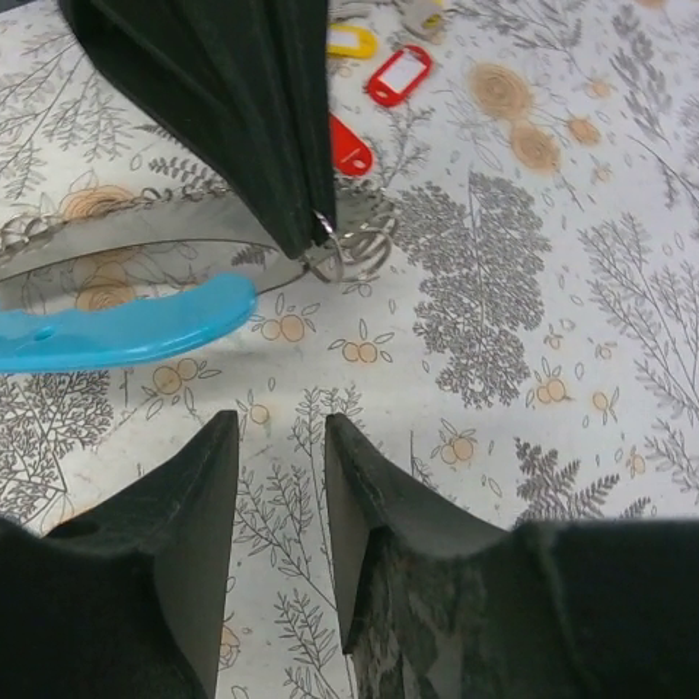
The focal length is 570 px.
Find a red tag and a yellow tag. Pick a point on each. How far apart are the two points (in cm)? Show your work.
Red tag: pixel (389, 86), depth ≈ 30.9 cm
Yellow tag: pixel (354, 42), depth ≈ 31.6 cm
Offset in the image plane ≈ 3.3 cm
Depth offset = 31.6 − 30.9 = 0.7 cm
Distance = √(offset in the image plane² + depth offset²) = √(3.3² + 0.7²) = 3.4 cm
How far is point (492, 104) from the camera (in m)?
0.324
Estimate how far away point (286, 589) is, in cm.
22.5
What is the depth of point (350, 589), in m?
0.091
